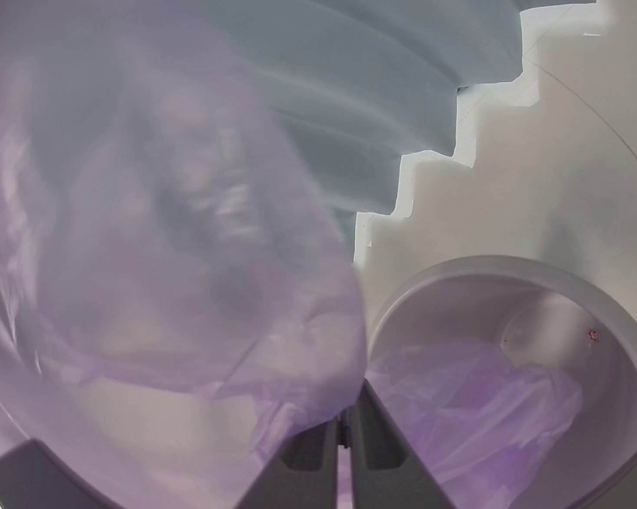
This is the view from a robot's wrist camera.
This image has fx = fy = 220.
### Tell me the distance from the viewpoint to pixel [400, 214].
roughly 48.6 cm

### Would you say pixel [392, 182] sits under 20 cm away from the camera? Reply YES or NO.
NO

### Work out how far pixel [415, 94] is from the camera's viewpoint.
roughly 26.3 cm

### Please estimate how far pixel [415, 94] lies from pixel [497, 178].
roughly 17.6 cm

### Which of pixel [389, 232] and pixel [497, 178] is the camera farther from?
pixel [389, 232]

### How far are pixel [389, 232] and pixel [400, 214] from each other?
roughly 5.4 cm

